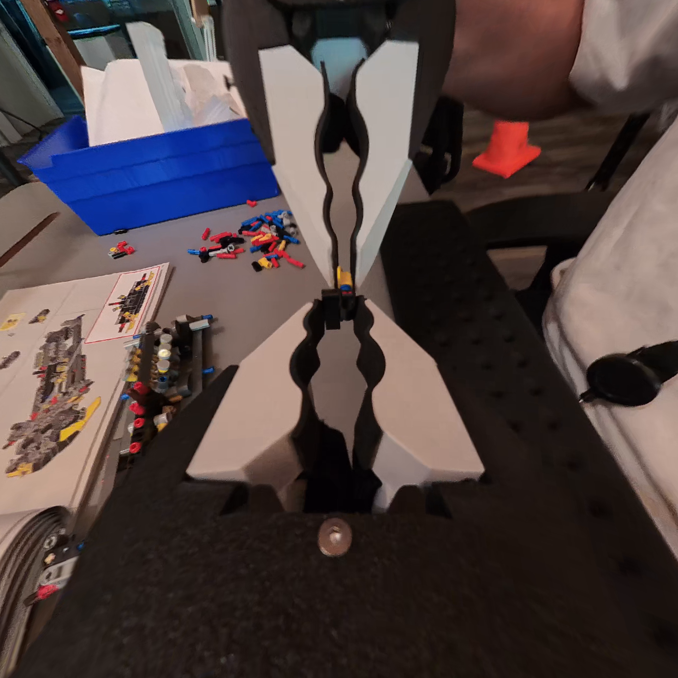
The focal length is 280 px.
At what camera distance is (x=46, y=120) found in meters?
3.989

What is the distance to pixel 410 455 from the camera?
67 millimetres

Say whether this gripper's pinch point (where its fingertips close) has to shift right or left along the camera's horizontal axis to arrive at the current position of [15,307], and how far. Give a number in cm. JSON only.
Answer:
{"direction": "left", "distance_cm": 36.0}

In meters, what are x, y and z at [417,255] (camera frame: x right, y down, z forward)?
(0.077, -0.082, 0.278)

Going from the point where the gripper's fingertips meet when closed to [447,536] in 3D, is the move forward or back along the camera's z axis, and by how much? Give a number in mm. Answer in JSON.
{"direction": "back", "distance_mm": 103}

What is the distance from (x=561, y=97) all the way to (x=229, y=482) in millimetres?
377

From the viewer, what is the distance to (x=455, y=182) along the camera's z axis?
6.093 feet

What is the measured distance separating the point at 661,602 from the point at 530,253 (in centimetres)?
155.1

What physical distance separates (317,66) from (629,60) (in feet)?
0.829

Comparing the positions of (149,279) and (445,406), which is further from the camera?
(149,279)

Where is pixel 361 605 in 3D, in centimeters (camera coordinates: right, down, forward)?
(0.3, 4.0, 4.2)

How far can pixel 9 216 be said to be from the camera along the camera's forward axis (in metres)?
0.479

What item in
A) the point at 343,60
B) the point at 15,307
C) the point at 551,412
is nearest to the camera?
the point at 343,60

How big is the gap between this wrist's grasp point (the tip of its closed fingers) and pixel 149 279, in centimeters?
27.9

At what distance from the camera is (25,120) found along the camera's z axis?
12.316 ft

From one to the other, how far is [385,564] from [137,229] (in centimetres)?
50.7

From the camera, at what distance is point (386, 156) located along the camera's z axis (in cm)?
12.6

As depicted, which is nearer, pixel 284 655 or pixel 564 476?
pixel 284 655

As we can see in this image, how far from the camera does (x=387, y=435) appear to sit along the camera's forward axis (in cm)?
7.1

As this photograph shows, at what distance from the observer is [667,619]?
0.376ft

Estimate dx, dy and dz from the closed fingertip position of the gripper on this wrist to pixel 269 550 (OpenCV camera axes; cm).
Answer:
(-1.2, 5.0, -10.5)

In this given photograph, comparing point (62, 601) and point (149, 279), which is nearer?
point (62, 601)

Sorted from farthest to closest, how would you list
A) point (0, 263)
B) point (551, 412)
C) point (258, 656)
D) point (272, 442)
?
1. point (0, 263)
2. point (551, 412)
3. point (272, 442)
4. point (258, 656)

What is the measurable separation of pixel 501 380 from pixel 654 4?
0.898 ft

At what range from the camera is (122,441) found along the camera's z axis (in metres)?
0.197

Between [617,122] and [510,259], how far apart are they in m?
2.075

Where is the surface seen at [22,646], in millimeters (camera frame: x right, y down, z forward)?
(-159, 154, 142)
